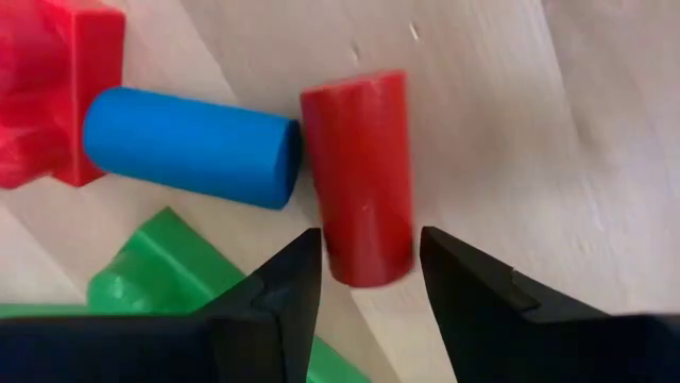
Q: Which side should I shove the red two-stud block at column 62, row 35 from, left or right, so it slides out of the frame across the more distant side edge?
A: left
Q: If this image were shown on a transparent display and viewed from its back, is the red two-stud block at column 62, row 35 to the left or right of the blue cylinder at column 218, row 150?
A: right
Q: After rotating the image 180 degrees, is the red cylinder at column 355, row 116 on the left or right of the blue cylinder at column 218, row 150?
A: left
